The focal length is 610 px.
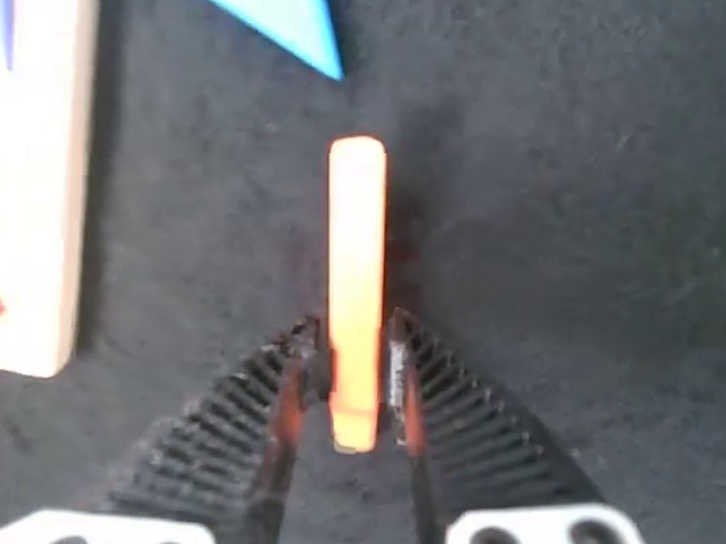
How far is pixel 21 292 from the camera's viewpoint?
0.132 meters

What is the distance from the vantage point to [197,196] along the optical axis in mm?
128

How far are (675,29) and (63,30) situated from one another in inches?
4.40

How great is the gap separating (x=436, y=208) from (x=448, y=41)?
3.2cm

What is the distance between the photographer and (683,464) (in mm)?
145

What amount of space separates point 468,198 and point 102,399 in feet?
0.315

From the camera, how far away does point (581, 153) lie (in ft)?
0.397

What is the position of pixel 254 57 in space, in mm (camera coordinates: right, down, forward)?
(-21, -41, 117)

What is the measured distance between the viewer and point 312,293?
0.440ft

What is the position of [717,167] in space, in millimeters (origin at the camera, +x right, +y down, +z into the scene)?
(70, -21, 121)

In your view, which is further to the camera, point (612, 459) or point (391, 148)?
point (612, 459)

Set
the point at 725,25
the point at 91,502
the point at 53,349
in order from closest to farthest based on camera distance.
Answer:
the point at 91,502
the point at 725,25
the point at 53,349

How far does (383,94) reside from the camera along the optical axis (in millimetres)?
119

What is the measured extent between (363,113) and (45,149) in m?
0.062

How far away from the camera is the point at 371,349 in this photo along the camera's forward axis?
0.125m

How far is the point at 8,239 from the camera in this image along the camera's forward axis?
0.420 feet

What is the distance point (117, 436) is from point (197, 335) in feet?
0.112

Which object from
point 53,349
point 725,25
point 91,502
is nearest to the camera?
point 91,502

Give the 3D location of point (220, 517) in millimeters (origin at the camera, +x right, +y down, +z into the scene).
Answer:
(-19, 32, 82)

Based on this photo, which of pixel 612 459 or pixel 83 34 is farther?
pixel 612 459

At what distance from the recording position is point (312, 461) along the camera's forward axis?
0.490 ft
